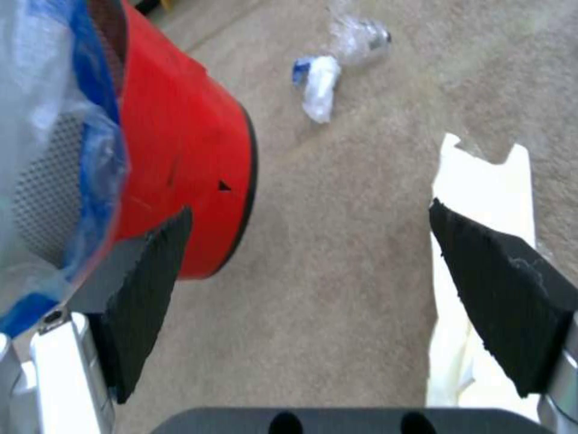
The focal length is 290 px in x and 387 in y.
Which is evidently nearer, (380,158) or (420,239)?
(420,239)

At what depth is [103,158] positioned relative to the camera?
17.0 cm

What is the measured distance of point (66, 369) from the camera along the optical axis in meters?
0.061

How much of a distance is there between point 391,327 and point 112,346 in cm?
29.2

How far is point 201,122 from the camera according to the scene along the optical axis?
0.258m

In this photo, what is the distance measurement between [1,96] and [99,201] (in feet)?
0.189

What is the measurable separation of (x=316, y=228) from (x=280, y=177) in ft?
0.373

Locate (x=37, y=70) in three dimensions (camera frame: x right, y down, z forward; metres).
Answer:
(-0.116, -0.051, 0.133)

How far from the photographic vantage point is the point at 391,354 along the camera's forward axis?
0.989 ft

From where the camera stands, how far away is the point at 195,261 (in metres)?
0.287

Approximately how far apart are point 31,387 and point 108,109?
0.140 m

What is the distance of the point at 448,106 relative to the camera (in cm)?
41.6

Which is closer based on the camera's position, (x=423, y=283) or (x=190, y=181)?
(x=190, y=181)

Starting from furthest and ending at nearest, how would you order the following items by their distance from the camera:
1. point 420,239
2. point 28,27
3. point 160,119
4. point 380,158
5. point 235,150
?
point 380,158 → point 420,239 → point 235,150 → point 160,119 → point 28,27

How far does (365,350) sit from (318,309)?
0.068 m

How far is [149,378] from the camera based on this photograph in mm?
415

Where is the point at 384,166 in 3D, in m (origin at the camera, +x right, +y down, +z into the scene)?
(0.134, -0.057, 0.416)

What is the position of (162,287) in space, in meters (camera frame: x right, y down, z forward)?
(-0.043, 0.017, 0.098)

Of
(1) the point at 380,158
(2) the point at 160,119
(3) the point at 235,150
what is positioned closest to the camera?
(2) the point at 160,119

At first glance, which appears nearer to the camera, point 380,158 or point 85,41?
point 85,41

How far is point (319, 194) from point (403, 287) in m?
0.164

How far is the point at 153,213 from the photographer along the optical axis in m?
0.227

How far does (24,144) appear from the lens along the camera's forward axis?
0.135m
